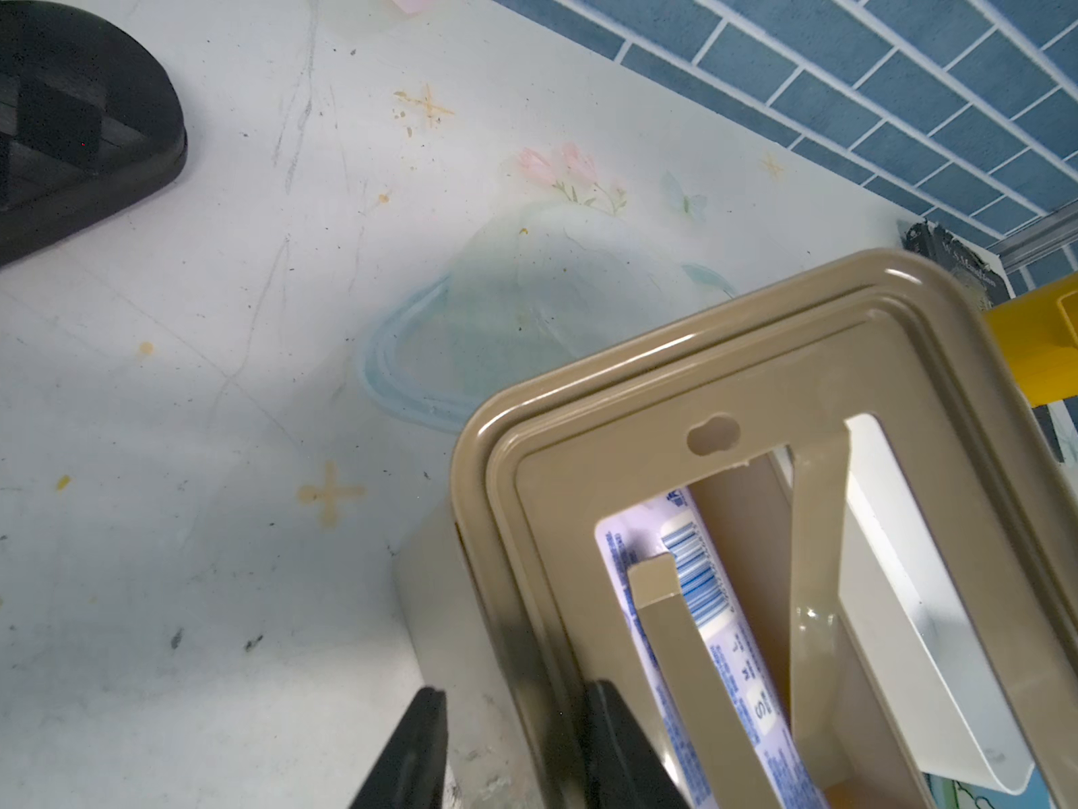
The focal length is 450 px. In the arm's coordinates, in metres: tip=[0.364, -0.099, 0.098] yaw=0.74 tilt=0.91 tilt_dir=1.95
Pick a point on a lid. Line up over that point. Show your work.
Lid: pixel (860, 338)
Going straight down, the gripper lands at: (514, 690)
Offset right in the image ≈ 0.069 m
Offset up in the image ≈ 0.071 m
Image right, in the arm's axes = (cos(yaw), sin(yaw)) = (cos(0.74), sin(0.74)) = (0.738, 0.674)
Image up, in the arm's axes = (-sin(yaw), cos(yaw)) = (-0.674, 0.738)
Move = offset right · image right + offset up · image up = 0.069 · (0.738, 0.674) + 0.071 · (-0.674, 0.738) = (0.003, 0.099) m
New position = tip + move = (0.364, -0.099) + (0.003, 0.099) = (0.367, 0.000) m
Distance to move = √(0.003² + 0.099²) = 0.099 m
Already lined up (within 0.02 m)? 0.099 ≥ 0.02, so no
